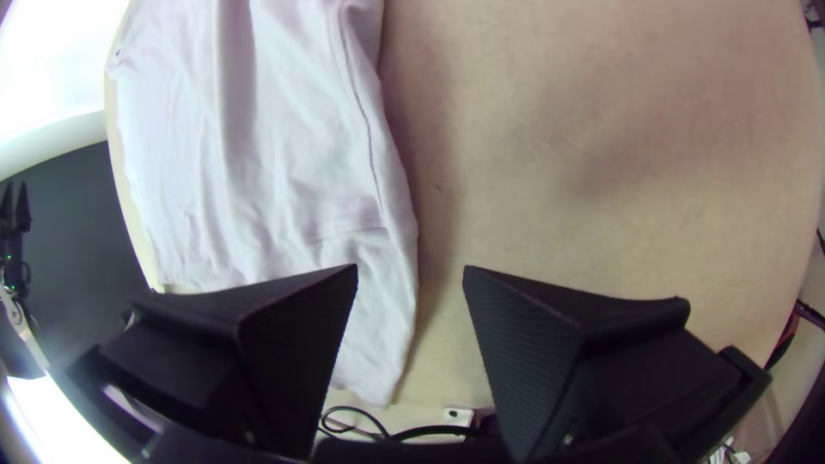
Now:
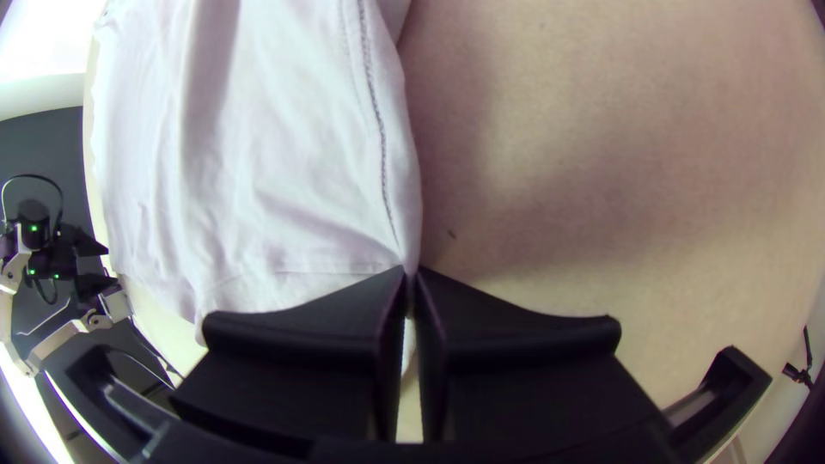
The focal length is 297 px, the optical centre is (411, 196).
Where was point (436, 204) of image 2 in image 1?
[423, 166]
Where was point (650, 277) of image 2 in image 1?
[607, 206]
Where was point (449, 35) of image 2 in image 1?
[415, 43]
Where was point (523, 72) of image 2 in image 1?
[471, 61]
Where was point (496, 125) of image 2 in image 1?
[456, 102]
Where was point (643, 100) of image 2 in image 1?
[570, 63]
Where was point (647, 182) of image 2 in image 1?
[585, 127]
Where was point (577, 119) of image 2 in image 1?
[516, 87]
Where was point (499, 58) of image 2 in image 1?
[452, 54]
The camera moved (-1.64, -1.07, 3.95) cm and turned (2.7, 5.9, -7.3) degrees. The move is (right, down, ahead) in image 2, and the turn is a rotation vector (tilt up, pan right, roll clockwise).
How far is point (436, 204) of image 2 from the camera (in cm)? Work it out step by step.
Same point in image 1: (423, 166)
Lens distortion: small
With the camera's turn undone = (423, 166) rotated by (-2.7, -5.9, 7.3) degrees = (395, 180)
Shift in x = 395 - 436 = -41 px
Pixels from centre = 395 - 411 = -16 px
Depth = (focal length * move right - pixels from centre * move ahead) / shift = (297 * (-1.64) - (-16) * 3.95) / (-41) = (-487.08 - (-63.2)) / (-41) = -423.88 / (-41) = 10.3 cm
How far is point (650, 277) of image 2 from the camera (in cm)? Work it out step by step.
Same point in image 1: (607, 206)
Lens distortion: too large to triangulate
Estimated depth ≈ 8.4 cm
